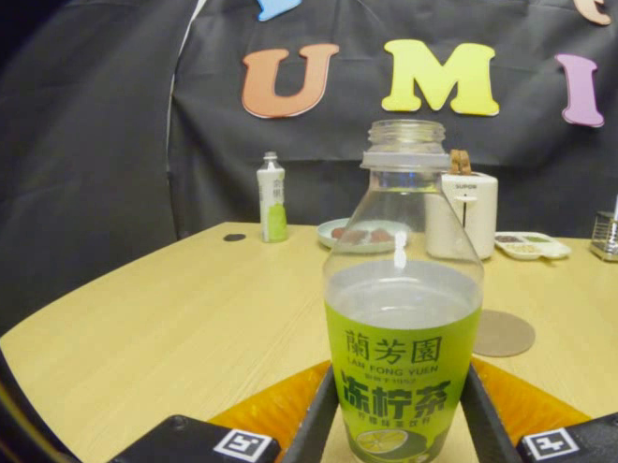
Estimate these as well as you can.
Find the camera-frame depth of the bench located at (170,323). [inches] Depth: 12.6 in.
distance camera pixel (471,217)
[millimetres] Depth: 450 mm.
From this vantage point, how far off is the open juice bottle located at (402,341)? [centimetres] I'd estimate 8.4 cm.
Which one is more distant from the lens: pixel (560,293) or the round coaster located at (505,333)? Probably pixel (560,293).
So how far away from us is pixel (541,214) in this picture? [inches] Approximately 26.5 in.
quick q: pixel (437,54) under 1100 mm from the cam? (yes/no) yes
